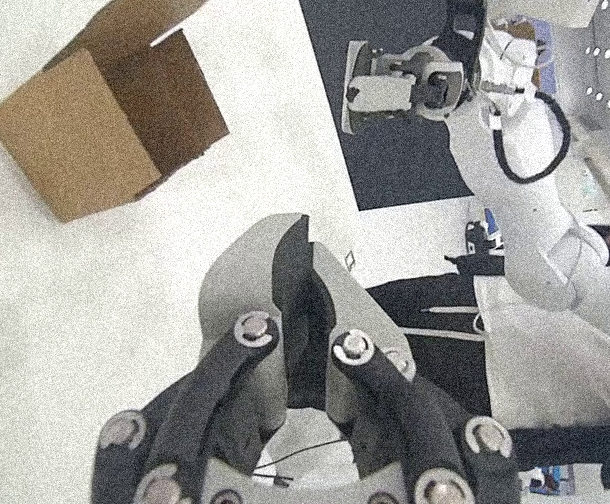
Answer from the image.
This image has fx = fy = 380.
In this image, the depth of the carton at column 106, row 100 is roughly seven inches.
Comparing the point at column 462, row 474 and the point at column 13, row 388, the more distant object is the point at column 13, row 388.
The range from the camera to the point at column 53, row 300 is ten inches.
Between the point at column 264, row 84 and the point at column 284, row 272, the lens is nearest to the point at column 284, row 272.
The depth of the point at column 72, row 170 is nine inches.
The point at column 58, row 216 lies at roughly ten inches from the camera.
